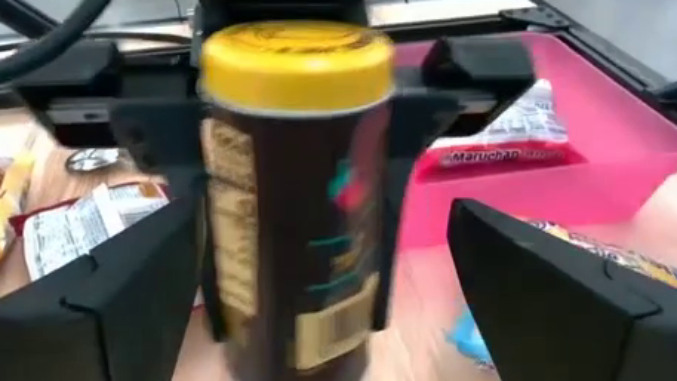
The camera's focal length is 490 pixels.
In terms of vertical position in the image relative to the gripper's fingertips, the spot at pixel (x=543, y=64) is further up.
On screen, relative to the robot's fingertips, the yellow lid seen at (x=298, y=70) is higher.
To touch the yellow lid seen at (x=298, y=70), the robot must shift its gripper 0.008 m to the left, 0.032 m up and 0.007 m forward.
